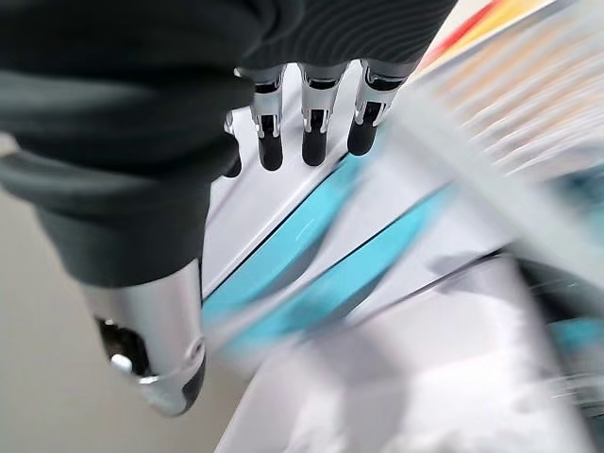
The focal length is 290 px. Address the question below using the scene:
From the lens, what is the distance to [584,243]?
260 millimetres

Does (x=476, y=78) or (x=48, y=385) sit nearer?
(x=476, y=78)

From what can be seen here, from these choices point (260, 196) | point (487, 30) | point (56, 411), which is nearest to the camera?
point (487, 30)

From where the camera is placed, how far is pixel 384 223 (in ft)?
1.02

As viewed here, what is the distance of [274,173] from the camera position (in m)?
0.33

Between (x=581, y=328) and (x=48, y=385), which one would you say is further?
(x=48, y=385)

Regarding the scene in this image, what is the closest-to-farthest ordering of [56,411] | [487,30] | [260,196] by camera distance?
[487,30]
[260,196]
[56,411]

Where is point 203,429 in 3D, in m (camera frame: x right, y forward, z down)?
(-0.228, 0.711, 0.483)

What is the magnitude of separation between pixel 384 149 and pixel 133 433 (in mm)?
763

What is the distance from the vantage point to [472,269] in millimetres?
301

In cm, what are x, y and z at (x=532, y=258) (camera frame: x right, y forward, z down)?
(22.4, 27.5, 2.5)

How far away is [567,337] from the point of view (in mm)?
298

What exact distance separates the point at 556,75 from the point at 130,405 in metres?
0.90

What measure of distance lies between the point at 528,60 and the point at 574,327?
0.26 meters

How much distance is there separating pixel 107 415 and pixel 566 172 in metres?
0.87

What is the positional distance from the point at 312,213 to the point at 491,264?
19.0 cm

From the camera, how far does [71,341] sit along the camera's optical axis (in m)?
0.64

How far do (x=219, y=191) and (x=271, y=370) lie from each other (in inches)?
14.63

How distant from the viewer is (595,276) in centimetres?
26.3

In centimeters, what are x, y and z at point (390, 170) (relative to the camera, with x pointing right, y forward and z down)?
(9.0, 27.9, -5.9)

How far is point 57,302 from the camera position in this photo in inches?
26.03

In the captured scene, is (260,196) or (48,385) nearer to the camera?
(260,196)

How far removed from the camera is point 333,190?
0.31 m
